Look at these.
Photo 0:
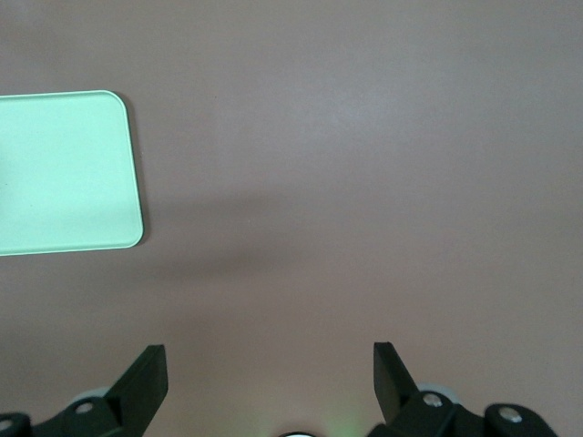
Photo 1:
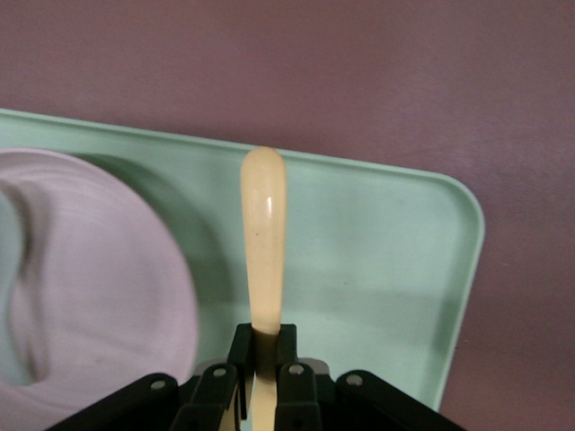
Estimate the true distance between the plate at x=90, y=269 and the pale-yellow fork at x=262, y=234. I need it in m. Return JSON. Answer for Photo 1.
{"estimate_m": 0.167}
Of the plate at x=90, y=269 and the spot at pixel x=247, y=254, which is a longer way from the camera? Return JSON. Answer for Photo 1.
{"estimate": "plate at x=90, y=269"}
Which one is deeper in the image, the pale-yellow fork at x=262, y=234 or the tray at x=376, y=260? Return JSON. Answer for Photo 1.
{"estimate": "tray"}
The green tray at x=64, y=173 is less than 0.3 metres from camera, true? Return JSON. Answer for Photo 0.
{"estimate": false}
